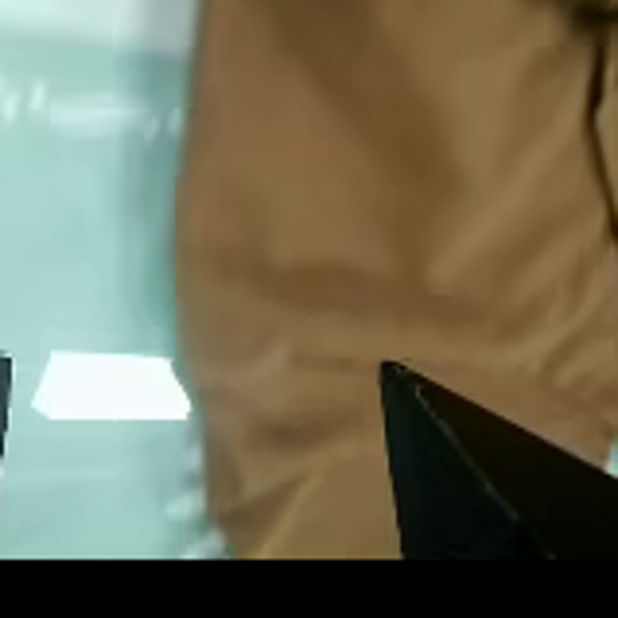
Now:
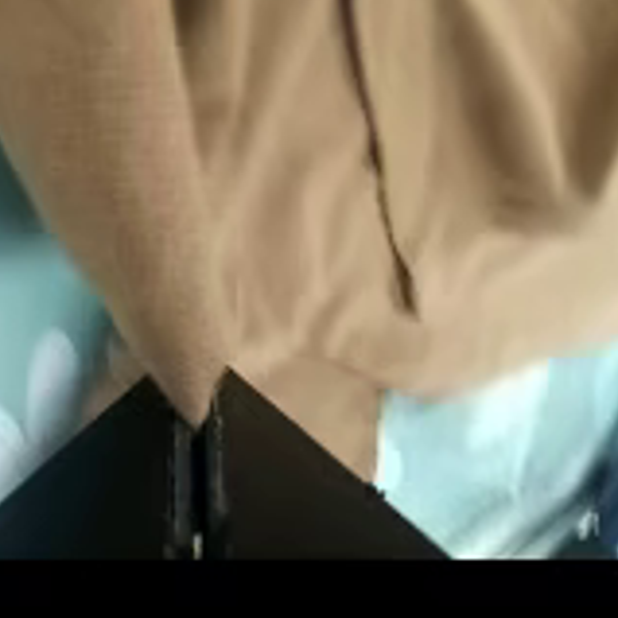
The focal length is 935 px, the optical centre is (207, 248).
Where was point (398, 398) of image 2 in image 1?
out of view
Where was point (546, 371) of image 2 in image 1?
out of view
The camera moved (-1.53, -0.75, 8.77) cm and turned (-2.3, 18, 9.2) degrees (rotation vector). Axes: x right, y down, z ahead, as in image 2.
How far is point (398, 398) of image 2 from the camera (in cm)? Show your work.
Match in image 1: out of view, so can't triangulate
Depth by eye ≈ 36.3 cm
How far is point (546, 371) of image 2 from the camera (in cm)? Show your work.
Match in image 1: out of view, so can't triangulate
Depth by eye ≈ 50.3 cm
